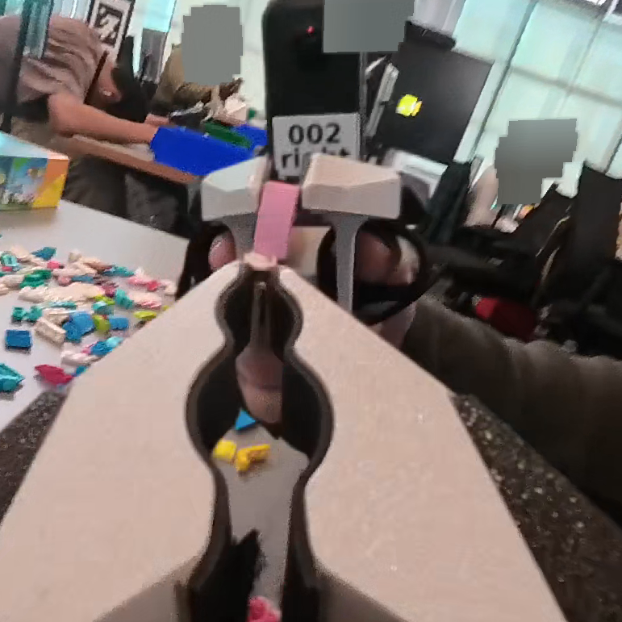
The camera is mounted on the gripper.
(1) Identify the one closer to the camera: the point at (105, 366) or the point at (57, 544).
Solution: From the camera's viewpoint, the closer of the point at (105, 366) and the point at (57, 544) is the point at (57, 544).
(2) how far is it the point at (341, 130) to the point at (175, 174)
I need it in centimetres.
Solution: A straight line from the point at (341, 130) to the point at (175, 174) would be 162.9 centimetres long.
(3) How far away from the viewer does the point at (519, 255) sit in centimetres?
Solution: The estimated depth of the point at (519, 255) from the camera is 353.1 centimetres.
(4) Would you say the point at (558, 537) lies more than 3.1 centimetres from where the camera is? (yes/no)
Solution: Yes.
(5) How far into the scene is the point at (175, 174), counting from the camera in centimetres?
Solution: The point at (175, 174) appears at a camera distance of 184.7 centimetres.
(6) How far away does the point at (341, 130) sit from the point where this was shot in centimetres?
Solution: The distance from the camera to the point at (341, 130) comes out to 30.0 centimetres.
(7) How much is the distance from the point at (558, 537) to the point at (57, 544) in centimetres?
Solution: The distance from the point at (558, 537) to the point at (57, 544) is 5.7 centimetres.
